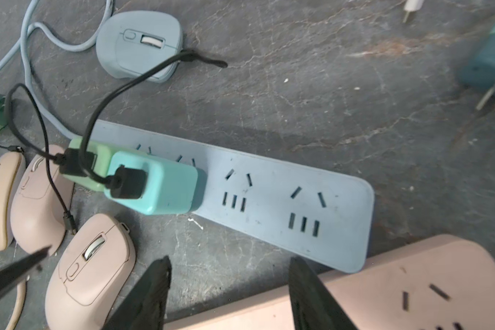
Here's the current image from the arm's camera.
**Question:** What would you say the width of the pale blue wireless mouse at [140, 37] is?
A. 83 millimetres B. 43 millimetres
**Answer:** A

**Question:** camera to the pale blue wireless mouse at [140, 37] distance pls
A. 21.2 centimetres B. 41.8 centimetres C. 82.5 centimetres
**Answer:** A

